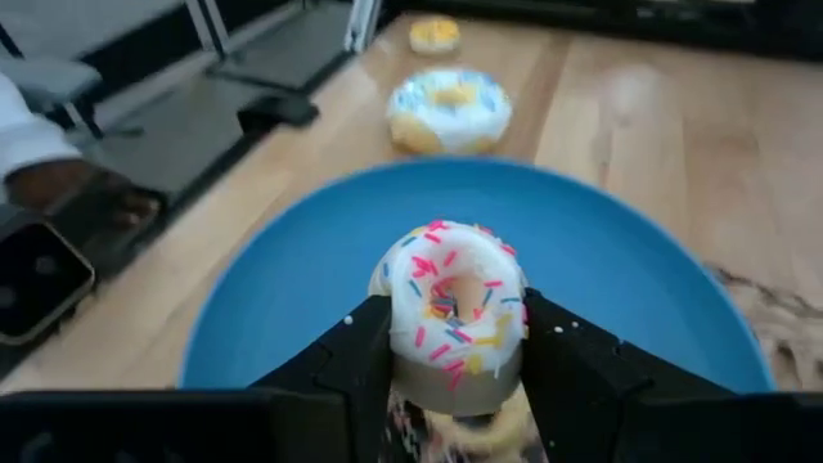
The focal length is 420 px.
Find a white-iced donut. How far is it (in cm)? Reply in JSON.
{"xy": [450, 275], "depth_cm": 10.0}
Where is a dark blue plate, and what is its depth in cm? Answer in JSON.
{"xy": [605, 263], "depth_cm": 18.4}
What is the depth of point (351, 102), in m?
0.330
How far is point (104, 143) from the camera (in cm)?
182.9
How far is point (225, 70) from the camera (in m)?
2.310
